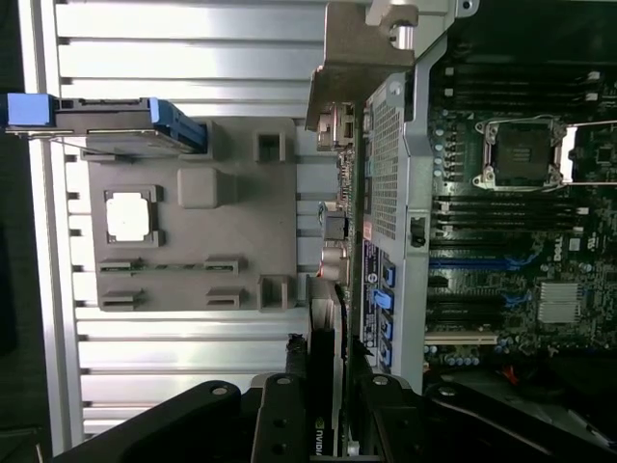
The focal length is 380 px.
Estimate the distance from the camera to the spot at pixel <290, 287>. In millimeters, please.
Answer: That's 421mm.
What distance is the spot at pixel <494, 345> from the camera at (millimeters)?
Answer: I'd say 416mm.
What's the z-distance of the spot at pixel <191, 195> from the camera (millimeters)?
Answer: Its depth is about 267mm.
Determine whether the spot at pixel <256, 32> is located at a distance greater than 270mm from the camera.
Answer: yes
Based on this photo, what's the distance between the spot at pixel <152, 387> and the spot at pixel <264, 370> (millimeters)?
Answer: I'd say 130mm.
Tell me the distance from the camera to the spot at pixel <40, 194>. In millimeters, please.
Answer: About 404mm from the camera.
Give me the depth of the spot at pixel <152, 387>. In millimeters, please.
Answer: About 434mm.
